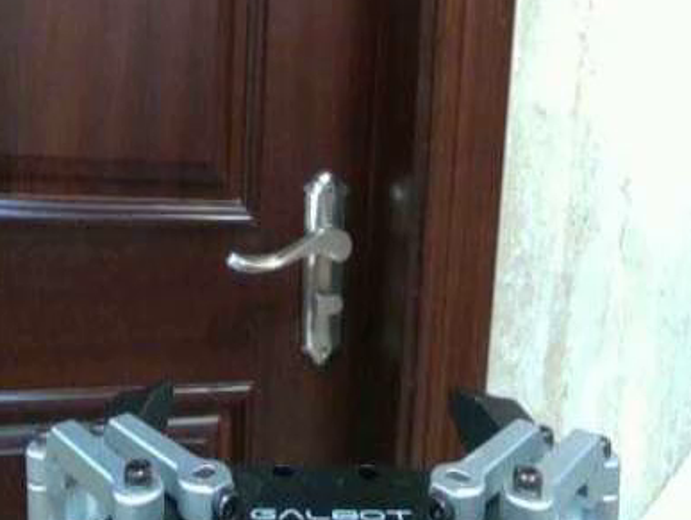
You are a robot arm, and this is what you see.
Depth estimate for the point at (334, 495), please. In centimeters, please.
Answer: around 15.1 centimeters
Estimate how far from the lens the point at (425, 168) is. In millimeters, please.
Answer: around 508 millimeters
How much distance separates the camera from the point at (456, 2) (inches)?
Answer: around 19.2 inches
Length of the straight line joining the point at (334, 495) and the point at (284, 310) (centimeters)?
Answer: around 44.2 centimeters
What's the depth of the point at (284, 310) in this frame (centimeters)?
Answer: around 58.9 centimeters
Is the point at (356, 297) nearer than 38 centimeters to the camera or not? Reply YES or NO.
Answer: NO
